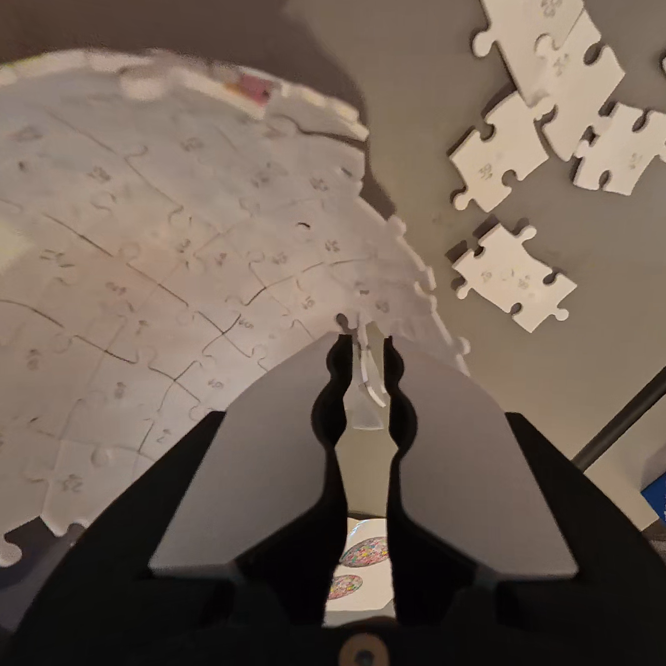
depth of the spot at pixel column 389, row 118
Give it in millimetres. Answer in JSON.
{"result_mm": 137}

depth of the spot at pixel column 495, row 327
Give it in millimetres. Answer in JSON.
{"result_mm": 192}

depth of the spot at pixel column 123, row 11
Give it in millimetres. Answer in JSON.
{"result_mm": 117}

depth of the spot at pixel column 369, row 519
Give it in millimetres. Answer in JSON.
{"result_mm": 275}

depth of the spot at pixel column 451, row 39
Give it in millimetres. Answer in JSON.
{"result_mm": 128}

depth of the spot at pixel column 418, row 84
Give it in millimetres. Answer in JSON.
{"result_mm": 133}

